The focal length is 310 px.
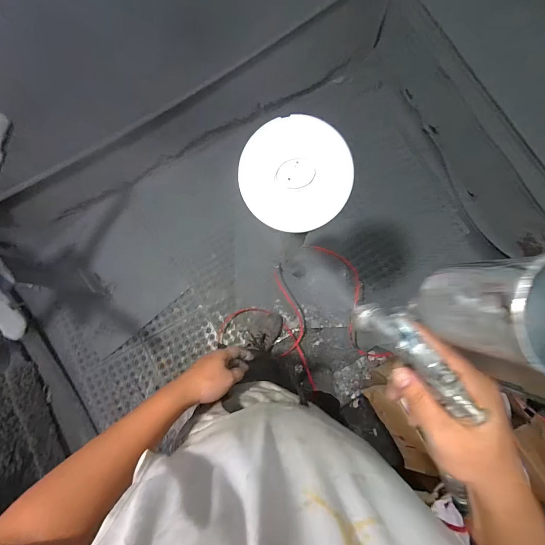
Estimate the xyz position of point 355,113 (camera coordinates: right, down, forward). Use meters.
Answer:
(0.422, -0.804, 1.552)

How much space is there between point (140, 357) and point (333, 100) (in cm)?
154.7

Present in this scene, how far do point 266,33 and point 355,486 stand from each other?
5.330ft

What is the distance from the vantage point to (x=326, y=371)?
4.291 feet

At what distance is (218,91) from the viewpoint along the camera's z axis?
4.761 ft

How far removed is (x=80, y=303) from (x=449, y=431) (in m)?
1.555

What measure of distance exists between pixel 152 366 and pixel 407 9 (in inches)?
70.21

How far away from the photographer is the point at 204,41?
1349 millimetres

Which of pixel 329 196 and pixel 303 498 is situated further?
pixel 329 196

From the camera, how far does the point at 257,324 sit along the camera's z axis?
1282 millimetres

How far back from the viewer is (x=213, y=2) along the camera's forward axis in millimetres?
1262

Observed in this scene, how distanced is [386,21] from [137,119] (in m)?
1.163

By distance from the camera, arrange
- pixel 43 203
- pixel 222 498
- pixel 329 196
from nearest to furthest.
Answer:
pixel 222 498 → pixel 329 196 → pixel 43 203

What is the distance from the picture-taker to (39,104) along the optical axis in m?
1.233

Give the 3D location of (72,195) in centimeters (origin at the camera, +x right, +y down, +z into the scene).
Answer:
(-94.4, -36.3, 144.3)

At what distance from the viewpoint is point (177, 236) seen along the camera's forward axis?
1.439 metres

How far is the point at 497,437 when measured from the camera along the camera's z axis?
24.8 centimetres

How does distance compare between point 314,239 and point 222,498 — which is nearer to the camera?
point 222,498

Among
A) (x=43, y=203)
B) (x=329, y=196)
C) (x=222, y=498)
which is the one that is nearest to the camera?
(x=222, y=498)

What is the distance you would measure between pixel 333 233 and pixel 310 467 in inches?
47.64

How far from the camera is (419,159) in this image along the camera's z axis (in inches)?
56.86

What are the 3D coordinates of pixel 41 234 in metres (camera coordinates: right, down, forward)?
(-1.081, -0.178, 1.429)

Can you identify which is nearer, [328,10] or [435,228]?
[328,10]
